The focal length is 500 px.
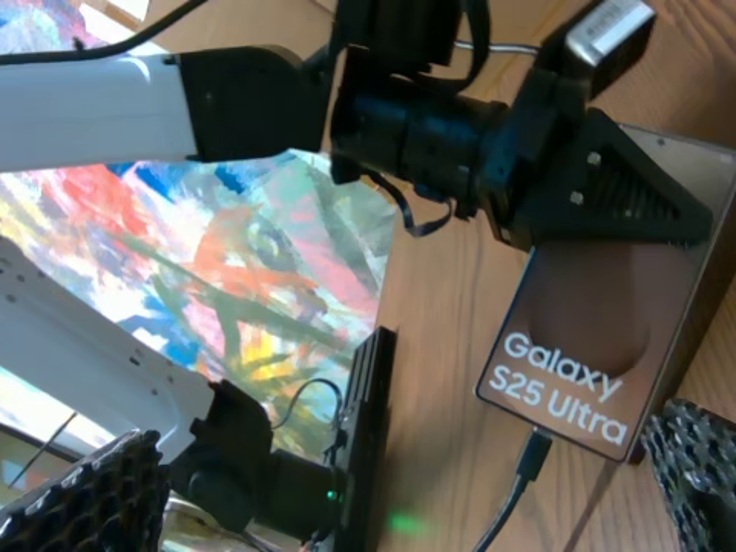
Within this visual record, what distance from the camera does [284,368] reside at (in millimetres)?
1271

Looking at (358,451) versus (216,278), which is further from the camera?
(216,278)

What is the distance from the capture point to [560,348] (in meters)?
0.24

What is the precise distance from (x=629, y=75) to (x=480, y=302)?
0.22 metres

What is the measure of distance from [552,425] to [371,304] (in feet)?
2.76

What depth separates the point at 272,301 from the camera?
1121mm

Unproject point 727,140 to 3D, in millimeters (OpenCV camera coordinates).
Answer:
(202, -76, 269)

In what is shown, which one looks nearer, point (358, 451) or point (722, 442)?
point (722, 442)

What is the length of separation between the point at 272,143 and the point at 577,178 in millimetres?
156

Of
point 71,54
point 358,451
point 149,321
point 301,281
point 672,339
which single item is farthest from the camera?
point 149,321

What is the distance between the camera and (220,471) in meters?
0.38

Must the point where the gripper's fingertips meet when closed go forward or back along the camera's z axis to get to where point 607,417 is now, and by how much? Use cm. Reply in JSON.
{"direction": "forward", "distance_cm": 13.2}

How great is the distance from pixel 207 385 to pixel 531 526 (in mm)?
261

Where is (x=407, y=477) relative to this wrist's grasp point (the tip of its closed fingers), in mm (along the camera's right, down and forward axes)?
(28, 128, 304)

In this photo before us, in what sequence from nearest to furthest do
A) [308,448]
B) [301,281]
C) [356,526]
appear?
[356,526] → [301,281] → [308,448]

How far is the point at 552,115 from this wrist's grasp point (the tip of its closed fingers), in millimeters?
182

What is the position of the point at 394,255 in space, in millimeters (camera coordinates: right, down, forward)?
(40, -30, 732)

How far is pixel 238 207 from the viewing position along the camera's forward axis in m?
0.97

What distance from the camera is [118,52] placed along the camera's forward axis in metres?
0.26

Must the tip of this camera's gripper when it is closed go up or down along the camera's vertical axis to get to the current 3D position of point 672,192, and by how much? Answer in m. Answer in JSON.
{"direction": "up", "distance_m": 0.073}

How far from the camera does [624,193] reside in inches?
9.15

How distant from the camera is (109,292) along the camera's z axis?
46.85 inches

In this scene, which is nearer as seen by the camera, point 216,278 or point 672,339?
point 672,339

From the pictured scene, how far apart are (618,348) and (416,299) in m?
0.35

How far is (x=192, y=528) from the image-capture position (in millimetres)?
370

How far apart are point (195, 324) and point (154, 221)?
293 mm

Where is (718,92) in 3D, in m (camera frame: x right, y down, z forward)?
(0.215, -0.112, 0.293)
